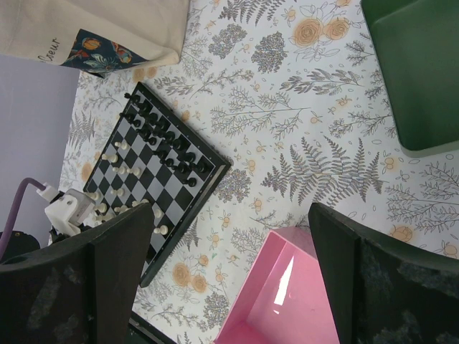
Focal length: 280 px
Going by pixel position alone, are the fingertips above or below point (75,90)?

In the picture, the fingertips are below point (75,90).

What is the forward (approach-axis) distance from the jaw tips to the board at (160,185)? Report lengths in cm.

Roughly 22.5 cm ahead of the tips.

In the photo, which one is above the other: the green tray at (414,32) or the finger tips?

In the photo, the green tray at (414,32) is above the finger tips.

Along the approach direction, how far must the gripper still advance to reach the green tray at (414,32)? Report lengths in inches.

Around 9.7 in to go.

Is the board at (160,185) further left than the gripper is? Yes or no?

yes

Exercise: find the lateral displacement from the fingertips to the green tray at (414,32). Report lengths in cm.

Best guess: 21.1 cm to the right.

